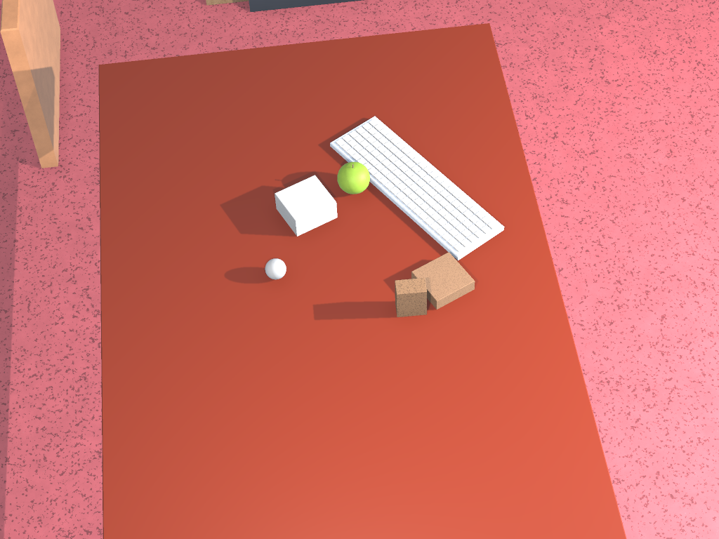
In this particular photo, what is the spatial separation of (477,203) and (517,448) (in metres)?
0.621

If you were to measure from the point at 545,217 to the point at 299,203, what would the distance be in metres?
1.348

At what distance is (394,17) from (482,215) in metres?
1.882

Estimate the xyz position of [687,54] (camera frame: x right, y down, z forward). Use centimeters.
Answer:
(105.8, -69.5, 461.7)

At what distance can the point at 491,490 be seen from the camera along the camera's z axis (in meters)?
2.647

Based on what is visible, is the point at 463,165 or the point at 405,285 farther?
the point at 463,165

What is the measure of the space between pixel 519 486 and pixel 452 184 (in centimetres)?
74.9

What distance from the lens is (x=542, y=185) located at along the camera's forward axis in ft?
14.052

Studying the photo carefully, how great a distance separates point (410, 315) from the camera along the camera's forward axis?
2903 millimetres

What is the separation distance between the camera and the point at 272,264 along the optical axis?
9.664 ft

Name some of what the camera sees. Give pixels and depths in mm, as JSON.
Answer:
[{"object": "box", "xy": [411, 297], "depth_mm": 2855}]

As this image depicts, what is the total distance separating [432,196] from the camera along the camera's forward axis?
3.084m

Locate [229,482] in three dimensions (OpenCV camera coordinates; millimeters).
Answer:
(-243, 399, 2676)

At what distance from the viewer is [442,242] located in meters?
3.007

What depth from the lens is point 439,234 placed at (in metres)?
3.017

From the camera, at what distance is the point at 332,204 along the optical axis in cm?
303.5

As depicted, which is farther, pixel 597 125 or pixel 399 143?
pixel 597 125

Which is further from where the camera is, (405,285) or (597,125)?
(597,125)
